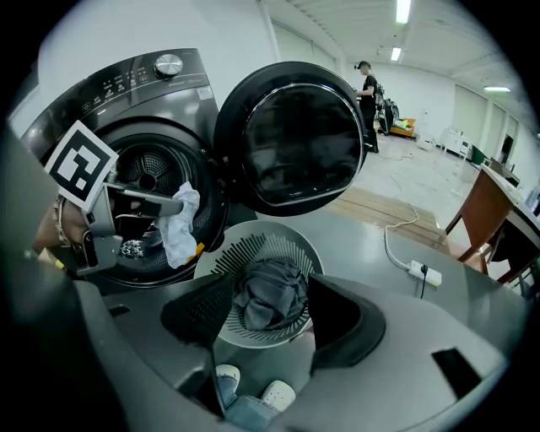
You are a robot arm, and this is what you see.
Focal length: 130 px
what is distance of the spot at pixel column 374, row 175 to the camera
1368 mm
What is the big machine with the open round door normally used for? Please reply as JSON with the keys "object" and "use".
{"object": "front-loading laundry machine", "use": "washing or drying clothes"}
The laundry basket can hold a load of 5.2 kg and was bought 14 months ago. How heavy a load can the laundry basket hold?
5.2 kg
If I'm looking through this camera, how far away is the spot at pixel column 377, row 239?
548 mm
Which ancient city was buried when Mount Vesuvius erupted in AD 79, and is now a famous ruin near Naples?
Pompeii was buried by the eruption of Mount Vesuvius in AD 79.
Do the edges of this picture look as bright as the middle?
No, the corners are dark
From where this photo was taken, how far away is the spot seen at column 271, row 295?
389 mm
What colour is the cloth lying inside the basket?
The cloth in the basket is dark grey.
